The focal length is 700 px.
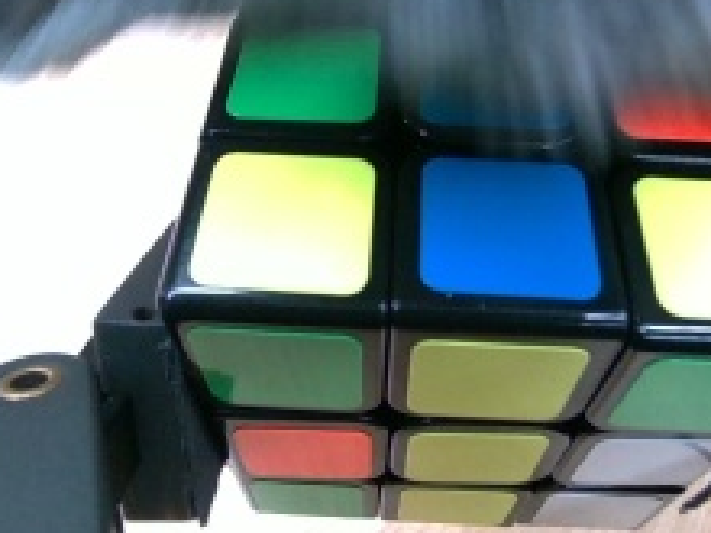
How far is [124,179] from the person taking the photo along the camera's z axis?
0.854ft

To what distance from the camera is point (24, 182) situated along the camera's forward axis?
26.6 centimetres

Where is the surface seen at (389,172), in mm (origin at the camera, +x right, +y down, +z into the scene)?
(4, -10, 75)

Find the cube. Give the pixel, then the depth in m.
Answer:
(492, 318), 0.066 m

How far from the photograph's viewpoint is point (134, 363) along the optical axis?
0.243ft

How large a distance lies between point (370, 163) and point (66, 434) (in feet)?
0.130

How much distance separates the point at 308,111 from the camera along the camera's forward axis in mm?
79

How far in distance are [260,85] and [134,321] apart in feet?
0.099

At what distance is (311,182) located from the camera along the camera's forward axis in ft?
0.243

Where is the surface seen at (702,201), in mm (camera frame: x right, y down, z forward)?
(37, -7, 73)

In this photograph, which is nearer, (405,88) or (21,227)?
(405,88)

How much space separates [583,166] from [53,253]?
0.687ft

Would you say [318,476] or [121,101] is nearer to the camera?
[318,476]

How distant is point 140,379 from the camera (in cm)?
7.5

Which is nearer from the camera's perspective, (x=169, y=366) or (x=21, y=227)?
(x=169, y=366)

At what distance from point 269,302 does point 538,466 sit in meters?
0.046

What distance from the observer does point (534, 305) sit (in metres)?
0.067

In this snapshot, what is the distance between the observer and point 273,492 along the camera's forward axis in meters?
0.104
